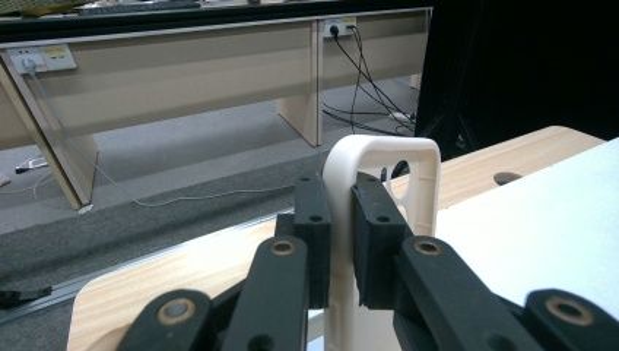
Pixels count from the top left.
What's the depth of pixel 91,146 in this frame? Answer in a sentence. In this image, the depth of pixel 91,146 is roughly 1.71 meters.
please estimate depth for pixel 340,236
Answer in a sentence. Measured from the camera, pixel 340,236 is 0.10 meters away.
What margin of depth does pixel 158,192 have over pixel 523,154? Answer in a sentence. Depth-wise, pixel 158,192 exceeds pixel 523,154 by 1.01 meters.
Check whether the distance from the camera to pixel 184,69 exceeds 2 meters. no
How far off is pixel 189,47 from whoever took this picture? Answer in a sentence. The estimated depth of pixel 189,47 from the camera is 1.31 meters.
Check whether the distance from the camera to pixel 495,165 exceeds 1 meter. no
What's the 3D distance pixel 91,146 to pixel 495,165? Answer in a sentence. The 3D distance between pixel 91,146 and pixel 495,165 comes to 1.91 meters.
